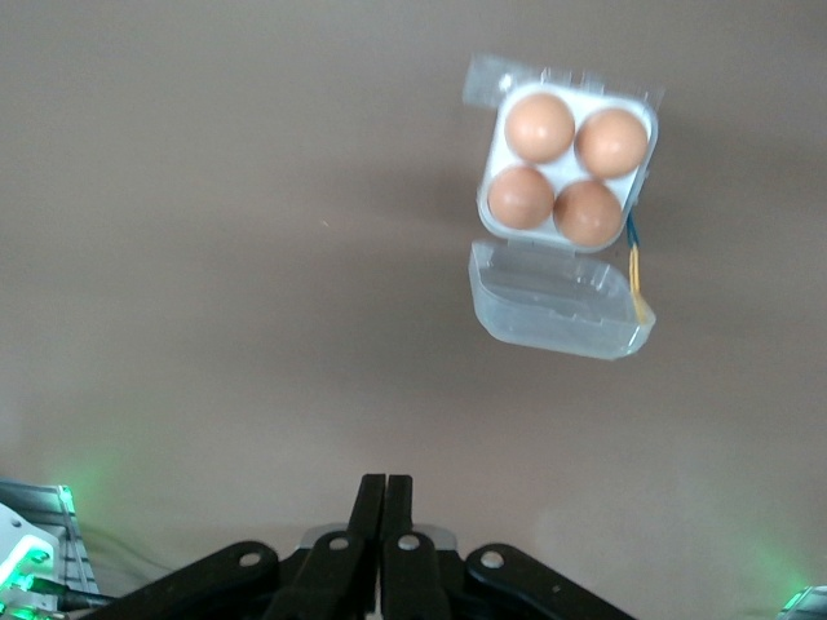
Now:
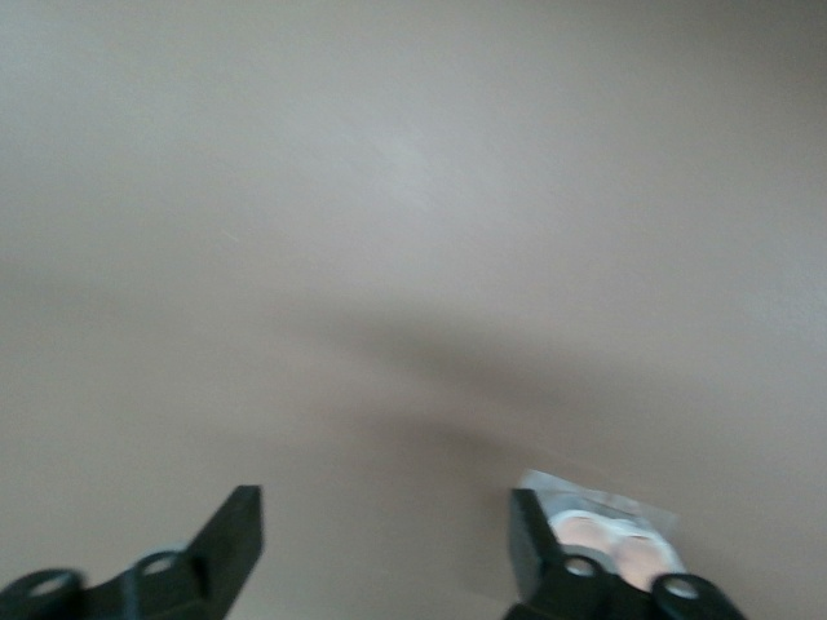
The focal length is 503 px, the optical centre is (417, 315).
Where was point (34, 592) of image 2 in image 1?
on the gripper
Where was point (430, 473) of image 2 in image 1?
[359, 88]
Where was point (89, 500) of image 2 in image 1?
out of view
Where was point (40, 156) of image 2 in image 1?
out of view
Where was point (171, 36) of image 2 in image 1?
out of view
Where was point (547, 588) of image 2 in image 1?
on the gripper
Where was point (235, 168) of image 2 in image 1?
out of view
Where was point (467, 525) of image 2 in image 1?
[414, 149]
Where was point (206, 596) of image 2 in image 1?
on the gripper
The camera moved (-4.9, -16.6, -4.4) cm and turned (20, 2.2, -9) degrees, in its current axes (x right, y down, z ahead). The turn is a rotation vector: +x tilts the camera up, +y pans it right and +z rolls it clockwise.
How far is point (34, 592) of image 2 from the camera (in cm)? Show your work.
Same point in image 1: it moves with the camera, so can't triangulate
Depth ≈ 9.7 cm
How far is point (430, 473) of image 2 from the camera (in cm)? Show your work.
Same point in image 1: (359, 88)
Lens distortion: small
Corrected for the turn = (359, 88) rotated by (-20, -2.2, 9) degrees = (365, 269)
Disparity in y = 269 − 473 = -204 px
Pixels from centre = 269 − 315 = -46 px
Depth = (focal length × move down − pixels from centre × move ahead) / disparity = (503 × (-16.6) − (-46) × (-4.4)) / (-204) = (-8349.8 − 202.4) / (-204) = -8552.2 / (-204) = 41.9 cm
